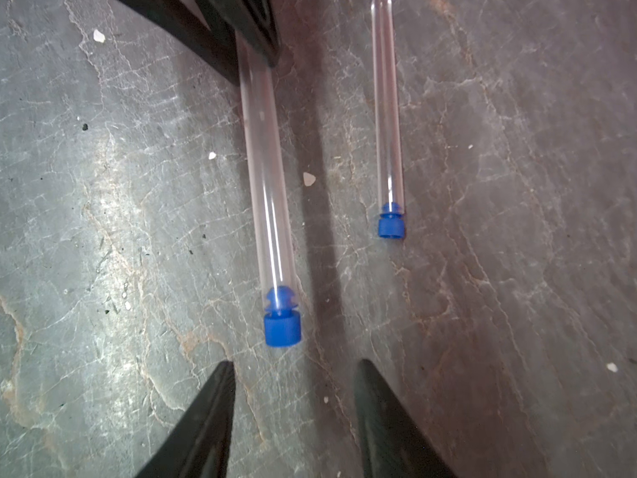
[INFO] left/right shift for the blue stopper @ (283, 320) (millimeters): 4 left
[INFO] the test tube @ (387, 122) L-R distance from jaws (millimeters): 64 right
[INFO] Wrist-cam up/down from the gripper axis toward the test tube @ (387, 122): up
